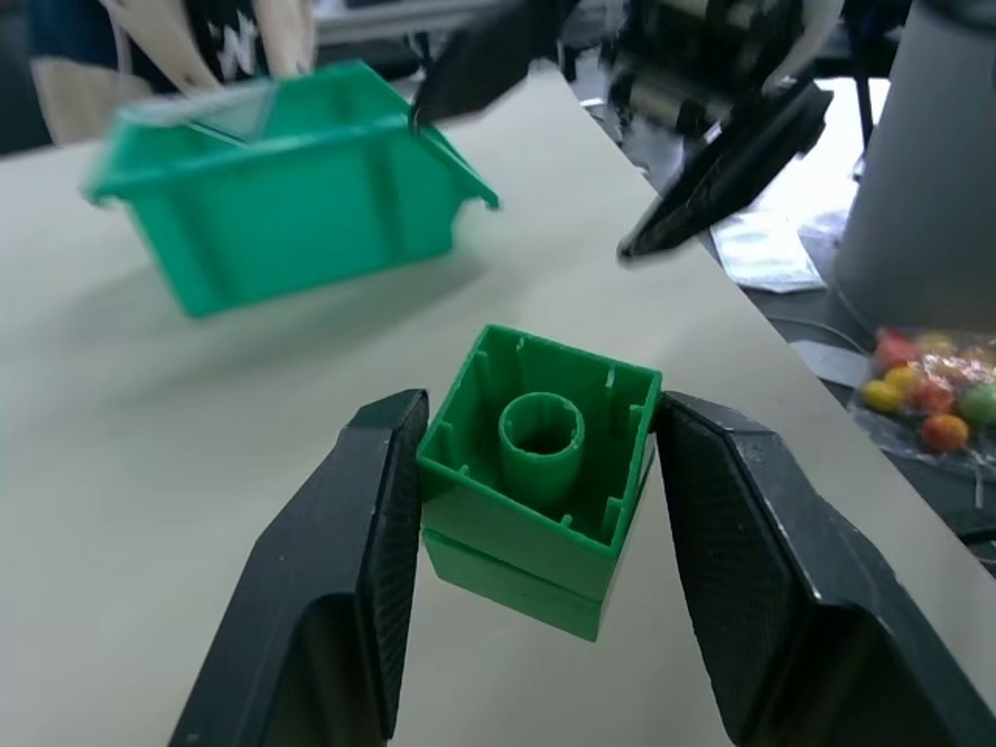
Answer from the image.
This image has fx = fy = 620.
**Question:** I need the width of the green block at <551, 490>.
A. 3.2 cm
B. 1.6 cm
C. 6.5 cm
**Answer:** A.

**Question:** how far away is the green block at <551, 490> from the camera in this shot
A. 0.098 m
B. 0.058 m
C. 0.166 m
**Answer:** A.

